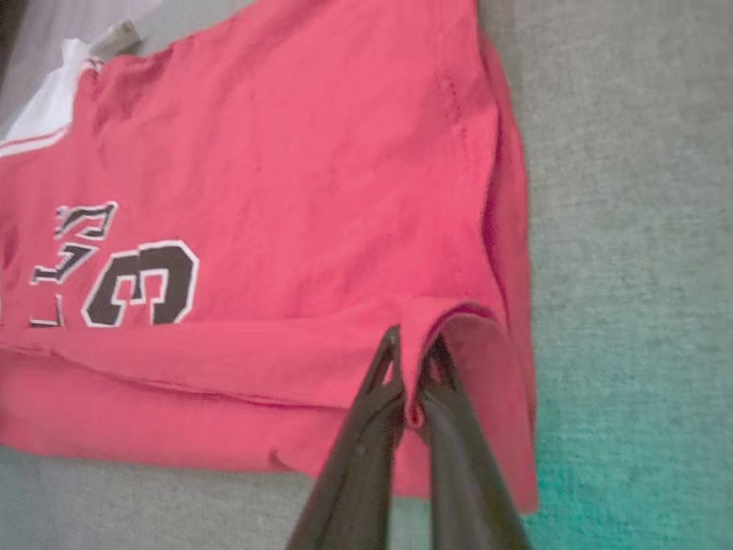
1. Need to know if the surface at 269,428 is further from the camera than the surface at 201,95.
no
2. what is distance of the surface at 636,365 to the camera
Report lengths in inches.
3.7
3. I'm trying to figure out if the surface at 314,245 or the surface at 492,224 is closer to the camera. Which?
surface at 492,224
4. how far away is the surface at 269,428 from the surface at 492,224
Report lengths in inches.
4.2
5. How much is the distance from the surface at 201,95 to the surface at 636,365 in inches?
9.1
